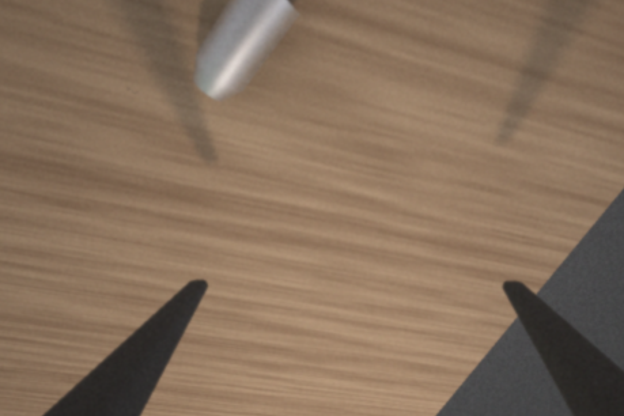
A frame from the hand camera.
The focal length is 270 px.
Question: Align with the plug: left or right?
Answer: Measured against the claw, the plug lies left.

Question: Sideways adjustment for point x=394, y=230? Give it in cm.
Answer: Laterally, point x=394, y=230 lies away from the gripper tips by 2.0cm right.

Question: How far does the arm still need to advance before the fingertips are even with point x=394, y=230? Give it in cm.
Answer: The remaining forward travel before the fingers are even with point x=394, y=230 is 3.6cm.

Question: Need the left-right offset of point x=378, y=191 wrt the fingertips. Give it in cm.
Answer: The left/right displacement of point x=378, y=191 relative to the tool tip is 1.1cm right.

